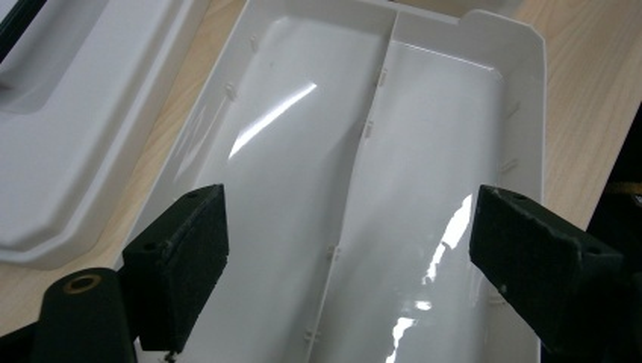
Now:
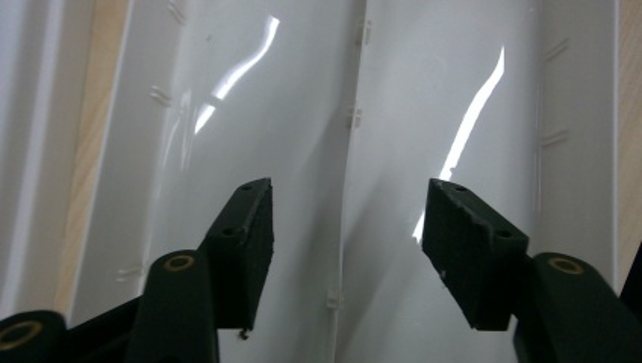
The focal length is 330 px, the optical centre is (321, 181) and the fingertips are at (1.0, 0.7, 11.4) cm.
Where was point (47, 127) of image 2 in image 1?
[146, 95]
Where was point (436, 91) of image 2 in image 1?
[429, 123]
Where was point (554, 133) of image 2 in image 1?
[509, 162]
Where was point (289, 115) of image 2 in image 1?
[318, 124]
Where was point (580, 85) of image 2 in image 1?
[526, 130]
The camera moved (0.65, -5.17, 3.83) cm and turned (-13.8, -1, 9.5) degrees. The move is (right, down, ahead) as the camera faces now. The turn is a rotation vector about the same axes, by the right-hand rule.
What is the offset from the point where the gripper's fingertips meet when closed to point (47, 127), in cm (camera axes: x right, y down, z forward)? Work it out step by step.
Same point in image 1: (146, 95)
Lens distortion: small
With the camera's turn undone = (146, 95) rotated by (13.8, 1, -9.5) degrees = (119, 38)
Parallax in y = 38 − 127 = -89 px
Pixels from centre = 38 − 181 = -143 px
Depth = (focal length × move down − pixels from centre × move ahead) ÷ parallax = (330 × (-5.17) − (-143) × 3.83) ÷ (-89) = (-1706.1 − (-547.69)) ÷ (-89) = -1158.41 ÷ (-89) = 13.0 cm
Right of the camera = (x − centre x) × depth ÷ focal length = (47 − 321) × 13.0 ÷ 330 = -10.8 cm
Down from the camera = (y − centre y) × depth ÷ focal length = (127 − 181) × 13.0 ÷ 330 = -2.1 cm
Offset = (right, down, depth) − fingertips = (-10.8, -2.1, 13.0) − (1.0, 0.7, 11.4) = (-11.8, -2.8, 1.6) cm
Would the fingertips close on that exact spot? no
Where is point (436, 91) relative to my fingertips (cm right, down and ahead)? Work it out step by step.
Same point in image 1: (429, 123)
Lens distortion: small
With the camera's turn undone = (429, 123) rotated by (13.8, 1, -9.5) degrees = (426, 16)
Parallax in y = 16 − 91 = -75 px
Pixels from centre = 16 − 181 = -165 px
Depth = (focal length × move down − pixels from centre × move ahead) ÷ parallax = (330 × (-5.17) − (-165) × 3.83) ÷ (-75) = (-1706.1 − (-631.95)) ÷ (-75) = -1074.15 ÷ (-75) = 14.3 cm
Right of the camera = (x − centre x) × depth ÷ focal length = (436 − 321) × 14.3 ÷ 330 = 5.0 cm
Down from the camera = (y − centre y) × depth ÷ focal length = (91 − 181) × 14.3 ÷ 330 = -3.9 cm
Offset = (right, down, depth) − fingertips = (5.0, -3.9, 14.3) − (1.0, 0.7, 11.4) = (4.0, -4.6, 2.9) cm
Would the fingertips close on that exact spot? no
